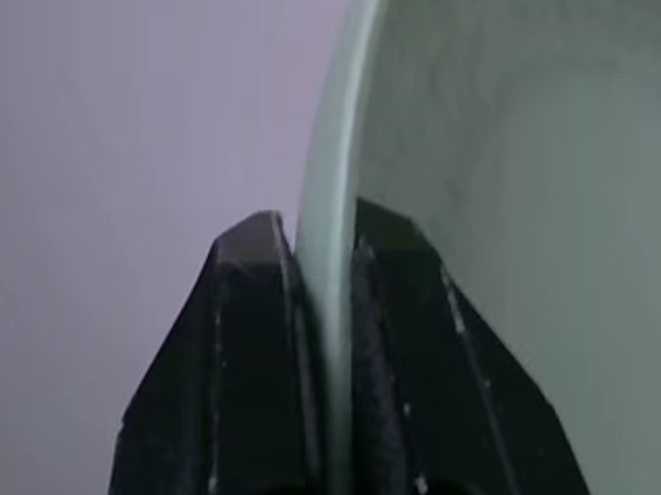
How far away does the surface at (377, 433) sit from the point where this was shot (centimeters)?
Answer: Estimated at 6.7 cm.
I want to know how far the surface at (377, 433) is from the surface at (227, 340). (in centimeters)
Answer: roughly 1.4 cm
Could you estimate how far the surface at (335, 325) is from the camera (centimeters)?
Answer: The surface at (335, 325) sits about 7.4 cm away.
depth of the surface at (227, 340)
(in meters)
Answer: Around 0.066 m.
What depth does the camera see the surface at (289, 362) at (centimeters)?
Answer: Approximately 6.6 cm.
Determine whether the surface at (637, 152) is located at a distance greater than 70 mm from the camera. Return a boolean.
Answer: true
